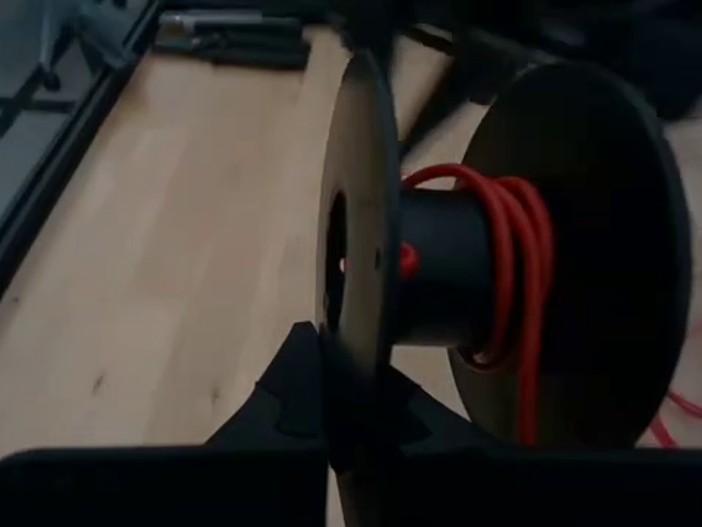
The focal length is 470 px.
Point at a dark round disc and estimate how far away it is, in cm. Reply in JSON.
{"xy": [569, 131], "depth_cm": 9.3}
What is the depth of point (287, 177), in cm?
37.5
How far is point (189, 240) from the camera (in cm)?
34.2
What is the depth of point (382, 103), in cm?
7.5
